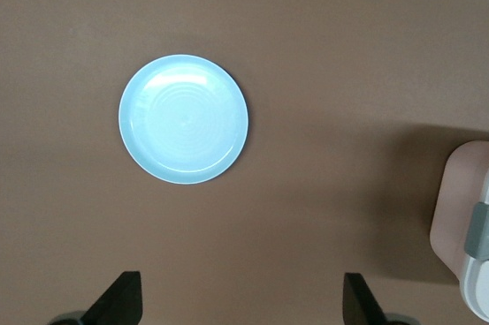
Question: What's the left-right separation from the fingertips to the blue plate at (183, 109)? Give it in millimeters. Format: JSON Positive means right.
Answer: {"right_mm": -107}

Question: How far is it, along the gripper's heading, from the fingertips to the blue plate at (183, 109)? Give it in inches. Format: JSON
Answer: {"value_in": 14}

